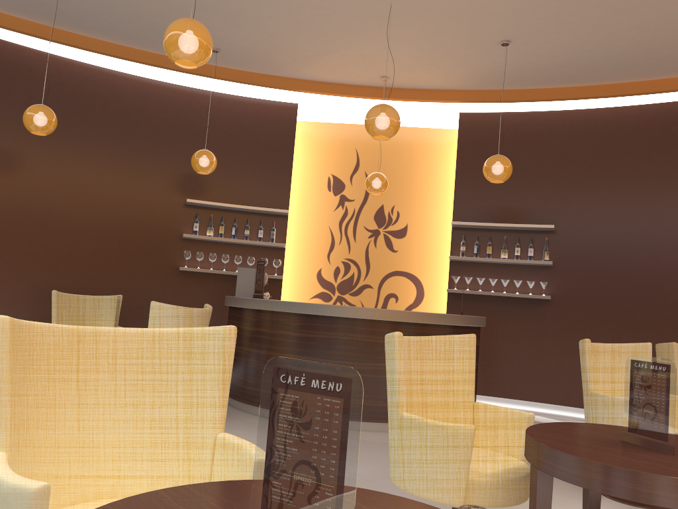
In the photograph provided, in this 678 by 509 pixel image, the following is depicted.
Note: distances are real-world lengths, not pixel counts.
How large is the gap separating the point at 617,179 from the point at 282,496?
7153 mm

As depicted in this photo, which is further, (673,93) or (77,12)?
(673,93)

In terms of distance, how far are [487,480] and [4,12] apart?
22.7ft

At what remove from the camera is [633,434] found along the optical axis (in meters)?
2.24

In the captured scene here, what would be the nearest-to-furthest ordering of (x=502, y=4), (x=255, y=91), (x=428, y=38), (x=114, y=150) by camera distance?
(x=502, y=4) → (x=428, y=38) → (x=114, y=150) → (x=255, y=91)

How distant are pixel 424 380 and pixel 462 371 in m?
0.21

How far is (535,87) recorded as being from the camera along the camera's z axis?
7367mm

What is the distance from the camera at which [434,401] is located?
2.97 meters

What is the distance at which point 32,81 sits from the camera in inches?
271

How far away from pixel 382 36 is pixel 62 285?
15.4 feet

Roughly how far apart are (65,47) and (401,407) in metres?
6.48

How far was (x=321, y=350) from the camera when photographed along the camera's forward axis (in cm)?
531

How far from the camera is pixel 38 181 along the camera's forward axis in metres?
6.89

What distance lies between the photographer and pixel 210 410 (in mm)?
1900

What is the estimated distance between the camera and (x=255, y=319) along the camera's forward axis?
568cm

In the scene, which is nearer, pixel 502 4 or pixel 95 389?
pixel 95 389

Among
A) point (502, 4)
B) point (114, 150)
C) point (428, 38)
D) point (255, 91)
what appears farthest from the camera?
point (255, 91)

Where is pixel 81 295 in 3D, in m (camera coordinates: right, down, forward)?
(-2.82, 0.45, 6.43)

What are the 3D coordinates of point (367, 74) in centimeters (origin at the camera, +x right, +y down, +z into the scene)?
(35, -226, 738)

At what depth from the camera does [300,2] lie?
5722 millimetres

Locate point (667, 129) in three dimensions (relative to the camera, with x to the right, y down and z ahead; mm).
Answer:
(3874, -1474, 6934)

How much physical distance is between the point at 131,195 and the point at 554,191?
17.6 feet

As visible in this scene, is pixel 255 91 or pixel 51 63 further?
pixel 255 91
